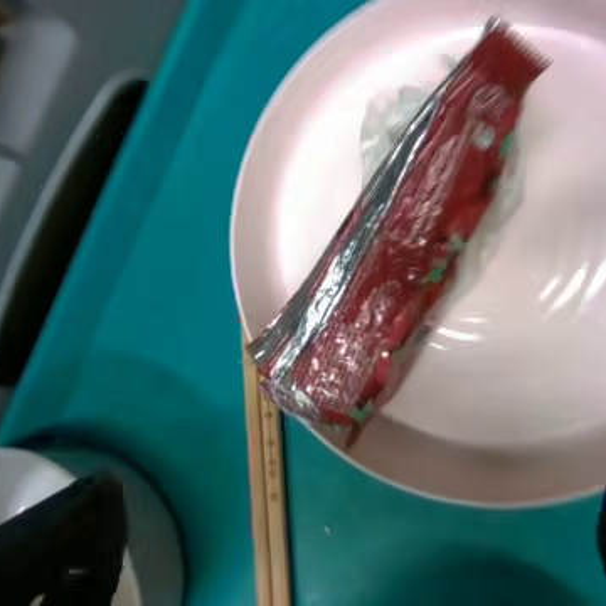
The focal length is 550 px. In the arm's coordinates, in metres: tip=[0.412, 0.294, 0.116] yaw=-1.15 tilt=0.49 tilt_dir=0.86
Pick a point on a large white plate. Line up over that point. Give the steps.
Large white plate: pixel (588, 361)
Going straight down, the gripper lands at: (428, 396)
Gap right in the image ≈ 0.056 m
Gap up in the image ≈ 0.014 m
Image right, in the arm's axes = (cos(yaw), sin(yaw)) = (cos(-1.15), sin(-1.15)) = (0.408, -0.913)
Image up, in the arm's axes = (-sin(yaw), cos(yaw)) = (0.913, 0.408)
Move = gap right × image right + gap up × image up = 0.056 × (0.408, -0.913) + 0.014 × (0.913, 0.408) = (0.036, -0.045) m
Goal = tip + move = (0.412, 0.294) + (0.036, -0.045) = (0.448, 0.249) m
Distance to move = √(0.036² + (-0.045)²) = 0.058 m
Already lined up (within 0.02 m)? 0.058 ≥ 0.02, so no
